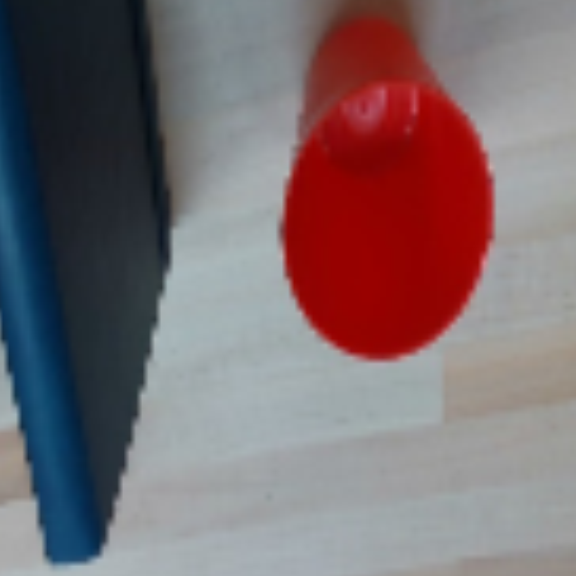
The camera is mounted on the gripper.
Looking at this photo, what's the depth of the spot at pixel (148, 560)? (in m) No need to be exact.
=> About 0.45 m from the camera.
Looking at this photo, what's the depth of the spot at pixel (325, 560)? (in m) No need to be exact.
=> About 0.45 m from the camera.
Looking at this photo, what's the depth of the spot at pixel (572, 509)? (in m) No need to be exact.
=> About 0.44 m from the camera.
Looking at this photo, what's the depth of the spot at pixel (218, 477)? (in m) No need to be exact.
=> About 0.43 m from the camera.
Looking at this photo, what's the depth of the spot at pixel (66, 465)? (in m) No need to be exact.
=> About 0.24 m from the camera.
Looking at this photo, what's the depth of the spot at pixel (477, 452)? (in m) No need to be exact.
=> About 0.42 m from the camera.
